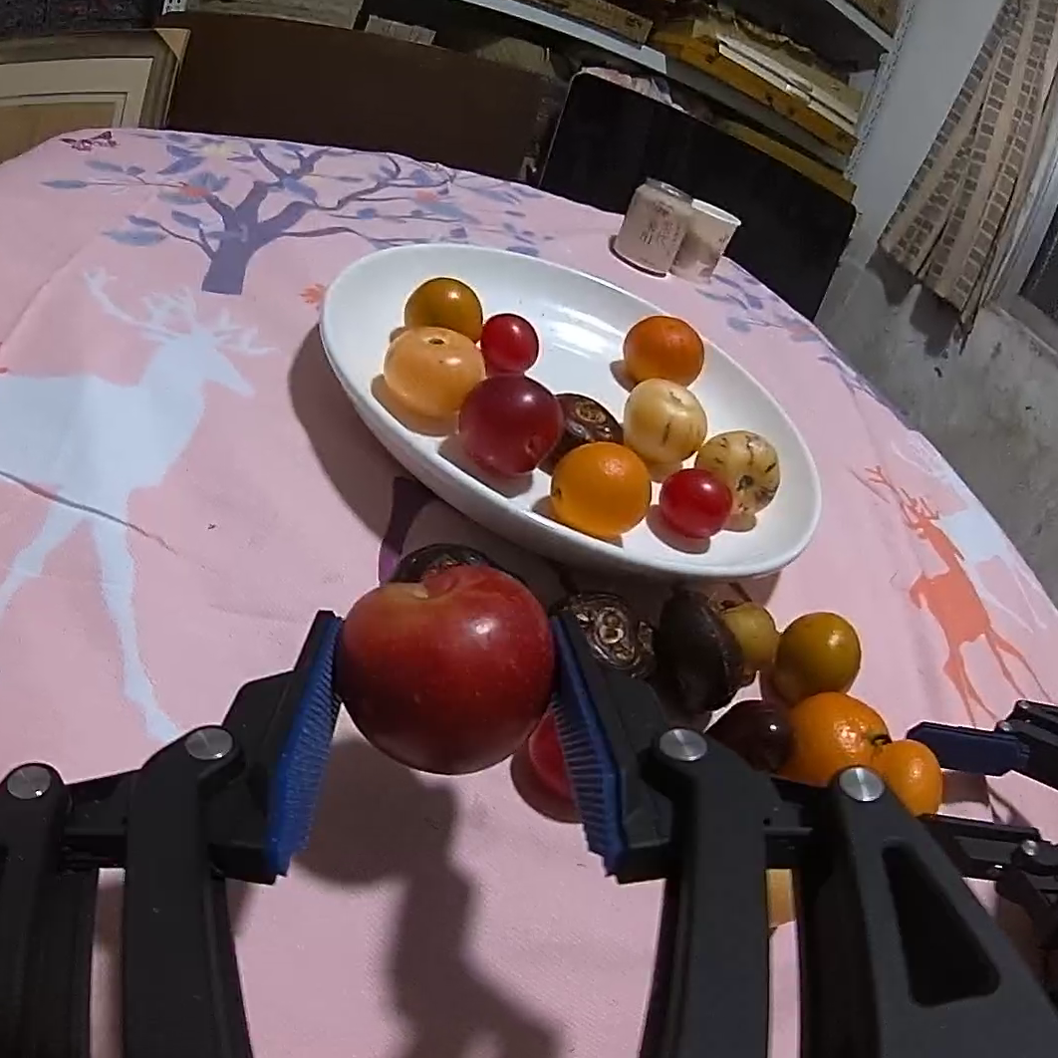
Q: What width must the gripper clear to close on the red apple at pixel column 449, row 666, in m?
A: 0.040
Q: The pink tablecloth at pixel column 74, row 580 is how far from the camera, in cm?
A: 15.6
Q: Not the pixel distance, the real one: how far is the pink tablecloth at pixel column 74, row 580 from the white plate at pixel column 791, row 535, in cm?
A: 27.4
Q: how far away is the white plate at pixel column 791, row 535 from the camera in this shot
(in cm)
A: 23.7
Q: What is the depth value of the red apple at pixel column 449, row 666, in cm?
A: 9.7
